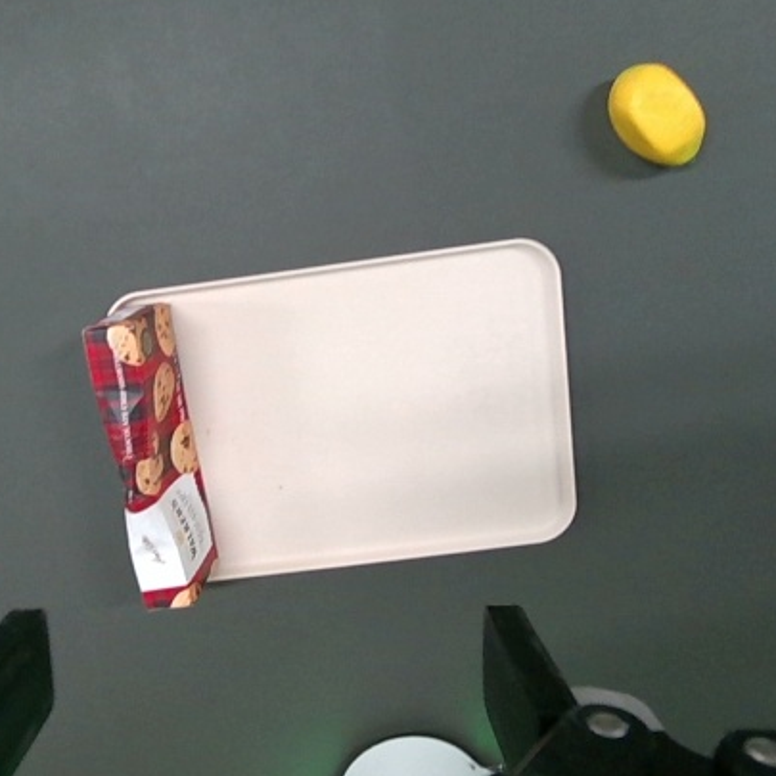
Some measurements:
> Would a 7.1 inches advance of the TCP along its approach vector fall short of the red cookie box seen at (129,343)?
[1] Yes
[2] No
1
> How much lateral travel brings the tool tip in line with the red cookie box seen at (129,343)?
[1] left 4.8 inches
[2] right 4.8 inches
1
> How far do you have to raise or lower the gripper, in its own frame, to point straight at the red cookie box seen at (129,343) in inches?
Up 0.4 inches.
